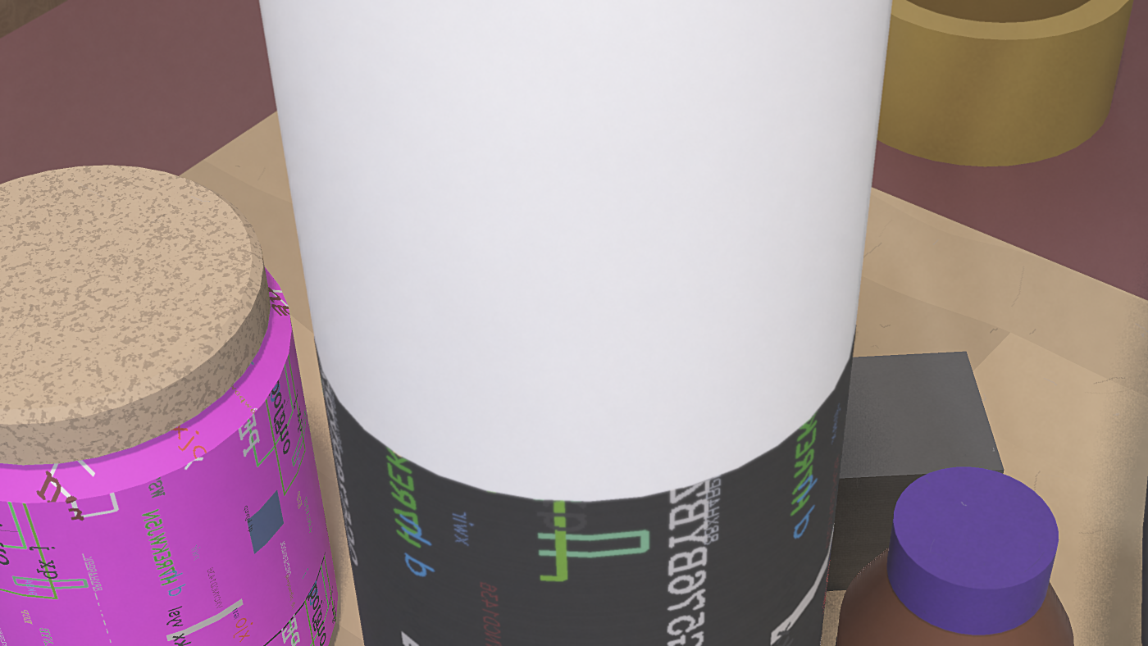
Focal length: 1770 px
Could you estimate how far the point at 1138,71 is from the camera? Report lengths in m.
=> 0.609 m or so.
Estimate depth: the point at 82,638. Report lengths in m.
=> Estimated at 0.369 m.
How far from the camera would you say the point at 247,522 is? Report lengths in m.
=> The camera is 0.370 m from the point at 247,522.
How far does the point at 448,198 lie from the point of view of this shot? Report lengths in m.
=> Close to 0.223 m.
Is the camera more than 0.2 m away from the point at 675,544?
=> Yes.
